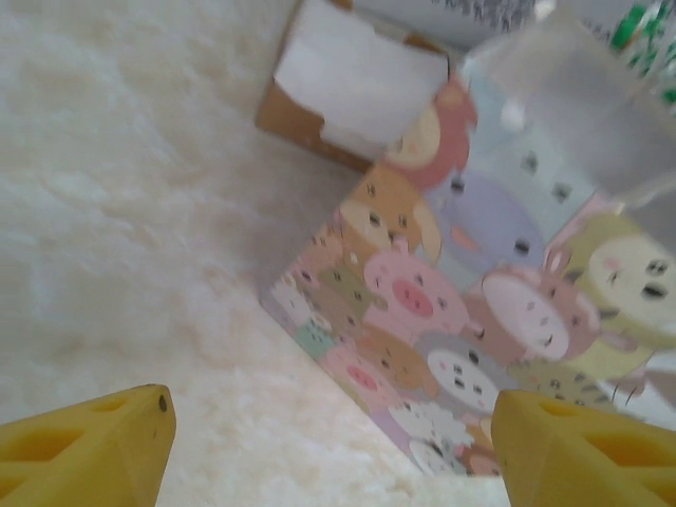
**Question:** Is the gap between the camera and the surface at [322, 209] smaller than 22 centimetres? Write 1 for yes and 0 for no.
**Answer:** 0

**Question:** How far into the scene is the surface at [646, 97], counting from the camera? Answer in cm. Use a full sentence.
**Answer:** The range from the camera to the surface at [646, 97] is 20.9 centimetres.

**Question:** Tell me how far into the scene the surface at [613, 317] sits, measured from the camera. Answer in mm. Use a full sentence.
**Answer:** From the viewpoint of this photo, the surface at [613, 317] is 162 millimetres away.

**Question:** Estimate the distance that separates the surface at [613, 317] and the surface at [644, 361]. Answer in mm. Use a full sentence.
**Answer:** The Euclidean distance from the surface at [613, 317] to the surface at [644, 361] measures 24 millimetres.

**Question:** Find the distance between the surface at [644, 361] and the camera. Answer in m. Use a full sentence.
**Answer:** The z-distance from the camera to the surface at [644, 361] is 0.166 metres.

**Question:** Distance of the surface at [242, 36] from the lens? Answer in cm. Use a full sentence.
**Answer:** The surface at [242, 36] has a depth from the camera of 49.1 centimetres.

